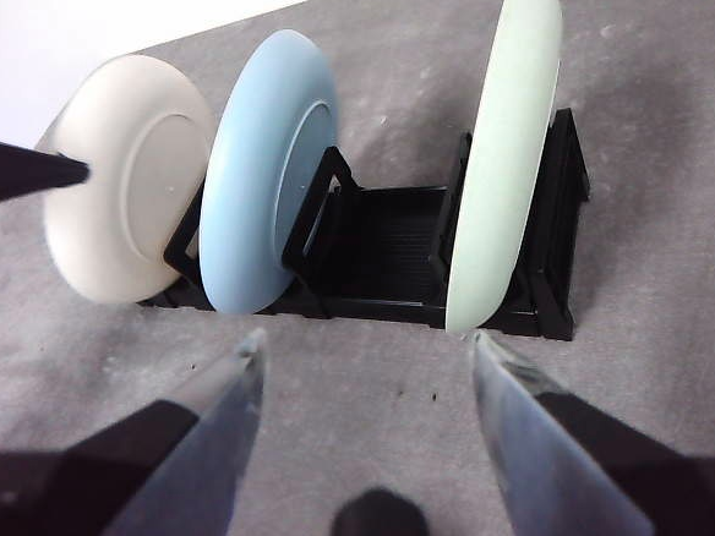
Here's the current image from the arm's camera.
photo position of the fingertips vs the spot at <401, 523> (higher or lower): higher
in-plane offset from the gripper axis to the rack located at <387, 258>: 1.4 centimetres to the right, 9.6 centimetres down
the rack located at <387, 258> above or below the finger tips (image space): above
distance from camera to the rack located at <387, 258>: 43.3 centimetres
